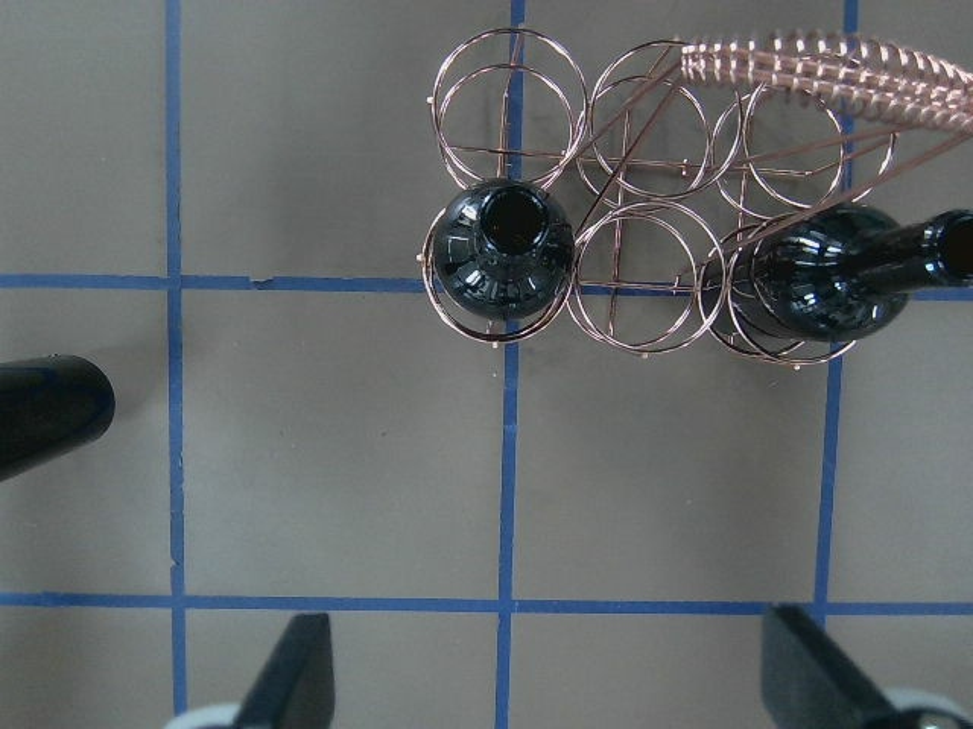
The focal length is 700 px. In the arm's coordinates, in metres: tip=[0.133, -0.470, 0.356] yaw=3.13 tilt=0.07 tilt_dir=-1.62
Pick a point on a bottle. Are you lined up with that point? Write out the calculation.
Bottle: pixel (502, 236)
Spot straight below the gripper: (507, 430)
Offset right in the picture: about -0.006 m
Offset up in the picture: about 0.103 m
Picture right, in the arm's axes = (cos(yaw), sin(yaw)) = (cos(3.13), sin(3.13)) = (-1.000, 0.012)
Picture up, in the arm's axes = (-sin(yaw), cos(yaw)) = (-0.012, -1.000)
Move = offset right * picture right + offset up * picture up = -0.006 * (-1.000, 0.012) + 0.103 * (-0.012, -1.000) = (0.005, -0.103) m
New position = tip + move = (0.133, -0.470) + (0.005, -0.103) = (0.138, -0.573) m
Length of the move = sqrt(0.005^2 + (-0.103)^2) = 0.103 m
Lined up (within 0.02 m)? 0.103 >= 0.02, so no
